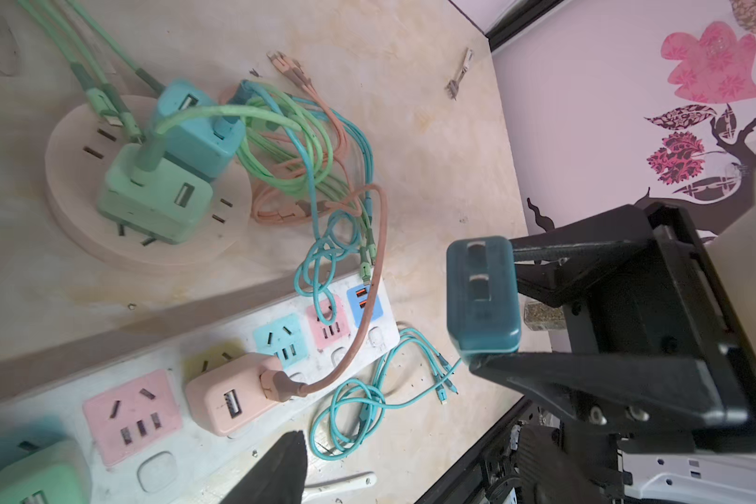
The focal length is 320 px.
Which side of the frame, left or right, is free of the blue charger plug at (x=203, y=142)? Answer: Right.
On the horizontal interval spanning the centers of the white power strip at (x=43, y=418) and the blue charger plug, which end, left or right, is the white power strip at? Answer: Left.
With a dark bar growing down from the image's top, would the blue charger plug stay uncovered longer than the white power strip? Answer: No.
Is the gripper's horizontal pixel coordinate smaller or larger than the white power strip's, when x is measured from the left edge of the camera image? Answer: Larger.
